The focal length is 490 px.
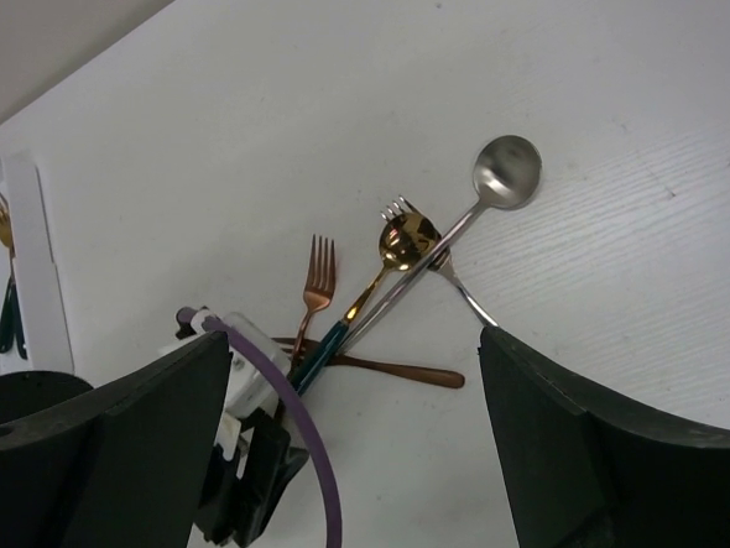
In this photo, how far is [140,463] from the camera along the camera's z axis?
0.092m

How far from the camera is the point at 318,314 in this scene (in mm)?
402

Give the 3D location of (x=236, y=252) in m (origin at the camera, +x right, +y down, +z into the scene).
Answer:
(-0.115, -0.019, 0.440)

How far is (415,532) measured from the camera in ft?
1.154

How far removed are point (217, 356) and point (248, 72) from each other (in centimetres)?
39.4

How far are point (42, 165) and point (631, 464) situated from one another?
0.654 m

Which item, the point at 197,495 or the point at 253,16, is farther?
the point at 253,16

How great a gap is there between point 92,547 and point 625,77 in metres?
0.388

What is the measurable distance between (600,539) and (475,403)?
28.5 centimetres

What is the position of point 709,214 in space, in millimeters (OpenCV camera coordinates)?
(220, -38, 307)

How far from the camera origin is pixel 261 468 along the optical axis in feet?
0.940

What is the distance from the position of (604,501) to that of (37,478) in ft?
0.255

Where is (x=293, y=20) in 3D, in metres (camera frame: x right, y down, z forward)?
(-0.065, -0.233, 0.448)

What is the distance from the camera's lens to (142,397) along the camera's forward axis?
3.68 inches

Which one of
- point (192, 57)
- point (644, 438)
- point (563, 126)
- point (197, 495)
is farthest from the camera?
point (192, 57)

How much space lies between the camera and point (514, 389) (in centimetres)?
11.2

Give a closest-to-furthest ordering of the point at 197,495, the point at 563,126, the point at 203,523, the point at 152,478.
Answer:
the point at 152,478, the point at 197,495, the point at 203,523, the point at 563,126

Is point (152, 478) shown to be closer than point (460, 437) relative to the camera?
Yes

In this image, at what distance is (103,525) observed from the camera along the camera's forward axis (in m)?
0.079

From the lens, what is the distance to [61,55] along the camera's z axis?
0.540 m

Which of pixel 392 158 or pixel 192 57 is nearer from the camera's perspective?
pixel 392 158

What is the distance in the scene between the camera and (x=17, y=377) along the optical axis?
0.206 m

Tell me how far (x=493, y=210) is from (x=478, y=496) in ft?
0.669
